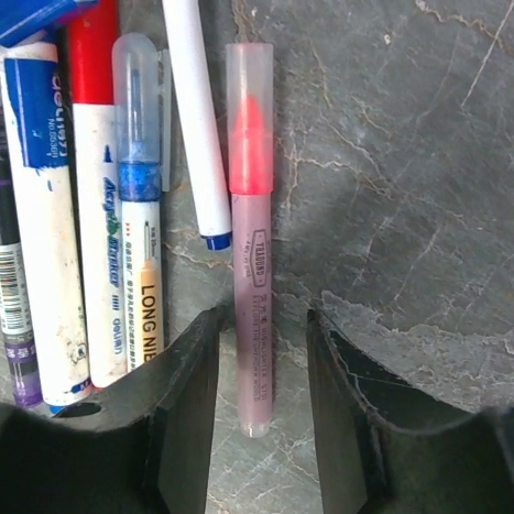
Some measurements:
the pink marker at (249, 57) depth along approach from fingertips (cm) = 3.7
the blue cap at (3, 21) fingertip range (cm) = 10.3
the pink marker at (249, 57) lateral offset from jaws (cm; count left as positive) = 0.3
